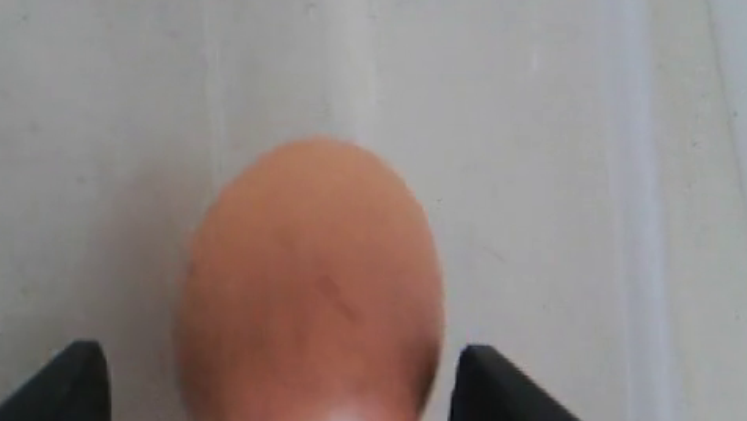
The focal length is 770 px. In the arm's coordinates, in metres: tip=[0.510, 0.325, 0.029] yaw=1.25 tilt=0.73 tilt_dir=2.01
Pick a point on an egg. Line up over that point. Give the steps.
Egg: pixel (309, 318)
Where the gripper would land: (284, 398)
Gap right in the picture ≈ -0.005 m, ignoring height (the point only appears right of the landing spot because of the viewpoint)
Gap up in the picture ≈ 0.013 m
Picture right, in the arm's axes = (cos(yaw), sin(yaw)) = (cos(1.25), sin(1.25)) = (0.315, 0.949)
Picture up, in the arm's axes = (-sin(yaw), cos(yaw)) = (-0.949, 0.315)
Move = gap right × picture right + gap up × picture up = -0.005 × (0.315, 0.949) + 0.013 × (-0.949, 0.315) = (-0.014, -0.001) m
Target = tip + move = (0.510, 0.325) + (-0.014, -0.001) = (0.496, 0.324) m
Distance to move = √((-0.014)² + (-0.001)²) = 0.014 m
Lined up before the move (within 0.02 m)? 0.014 < 0.02, so yes
